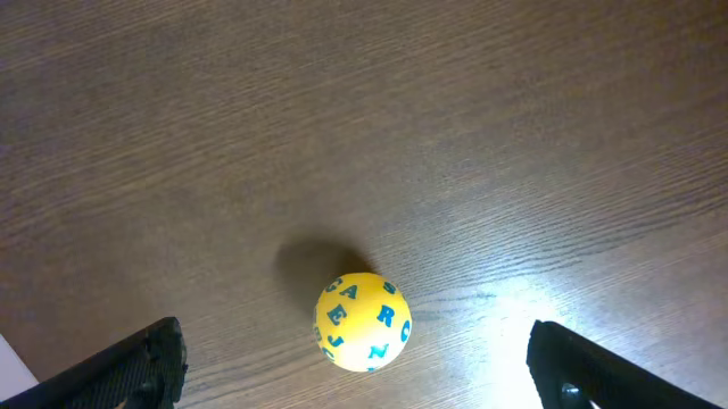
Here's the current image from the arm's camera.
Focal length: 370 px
**Let's figure out how wide the yellow lettered ball is.
A) 6 cm B) 9 cm**
A

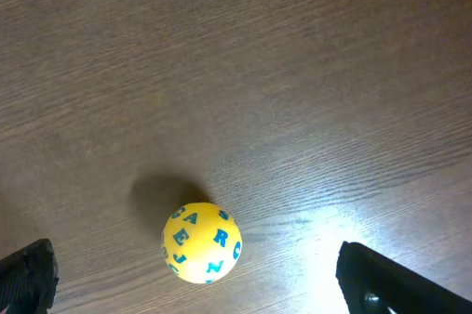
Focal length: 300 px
**Let's figure out how wide the yellow ball is.
A) 12 cm B) 6 cm C) 3 cm**
B

